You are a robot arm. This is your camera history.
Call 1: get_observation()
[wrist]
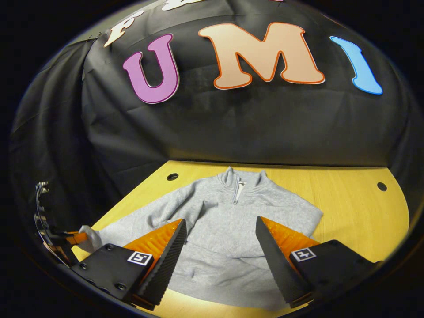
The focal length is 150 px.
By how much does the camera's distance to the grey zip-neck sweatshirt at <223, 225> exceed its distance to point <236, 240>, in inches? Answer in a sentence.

That's about 2.1 inches.

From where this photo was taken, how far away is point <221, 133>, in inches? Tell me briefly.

Depth: 20.3 inches.

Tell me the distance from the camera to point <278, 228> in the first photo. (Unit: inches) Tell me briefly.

4.2 inches.

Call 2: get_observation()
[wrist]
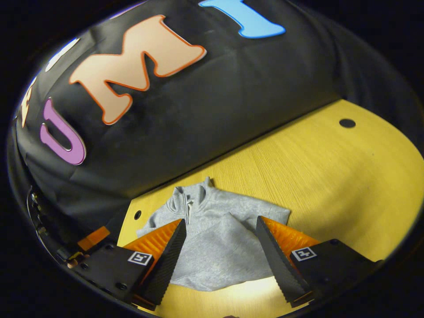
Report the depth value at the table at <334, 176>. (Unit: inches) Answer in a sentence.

That's 8.8 inches.

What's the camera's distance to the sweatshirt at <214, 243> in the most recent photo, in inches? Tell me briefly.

Close to 8.9 inches.

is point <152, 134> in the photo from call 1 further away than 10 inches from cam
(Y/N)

Y

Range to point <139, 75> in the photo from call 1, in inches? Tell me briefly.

Depth: 16.6 inches.

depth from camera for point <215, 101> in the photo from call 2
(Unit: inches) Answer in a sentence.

The camera is 13.6 inches from point <215, 101> in the photo from call 2.

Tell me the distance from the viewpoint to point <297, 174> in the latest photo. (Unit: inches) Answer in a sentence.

I'd estimate 11.5 inches.

